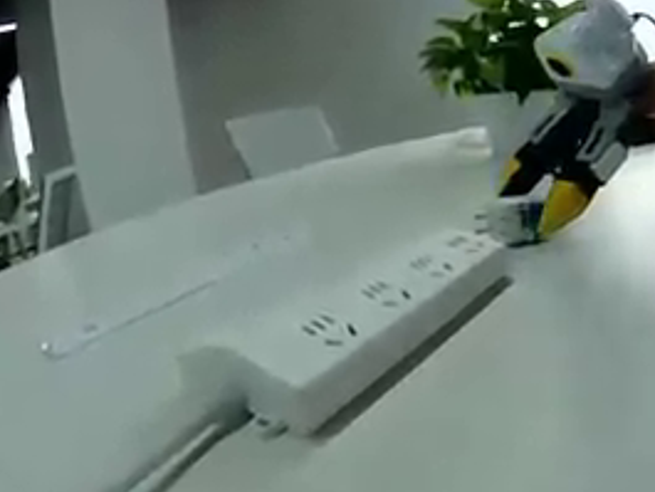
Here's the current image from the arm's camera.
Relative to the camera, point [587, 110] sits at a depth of 40.4 centimeters.
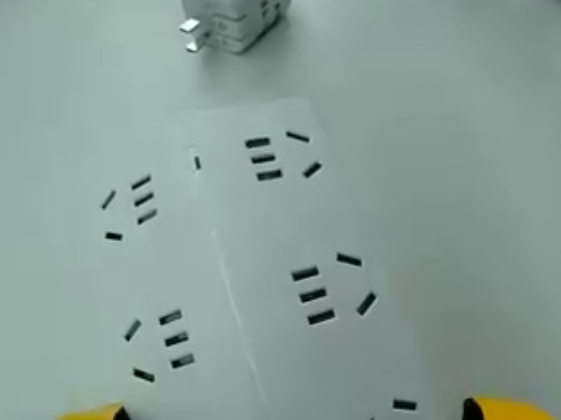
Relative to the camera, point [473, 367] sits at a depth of 11.7 centimeters.
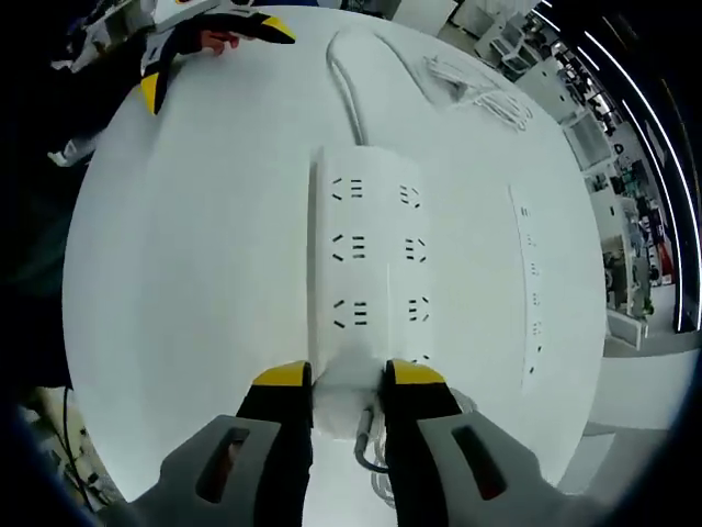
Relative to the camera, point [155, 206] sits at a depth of 15.2 centimeters.
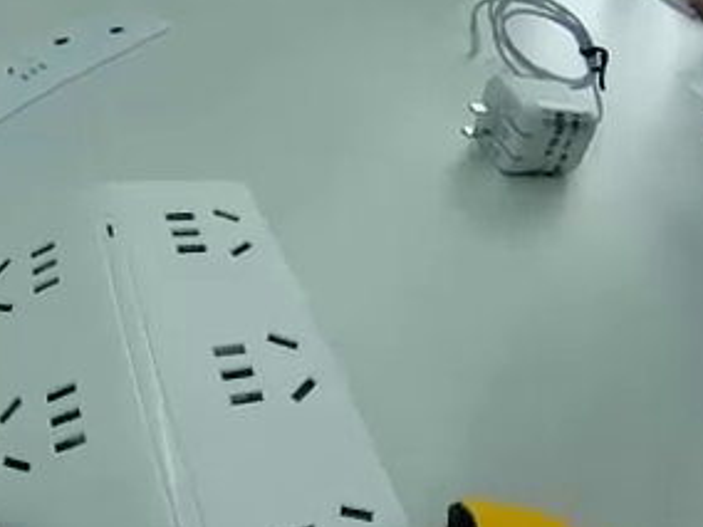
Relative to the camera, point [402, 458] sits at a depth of 13.8 centimeters.
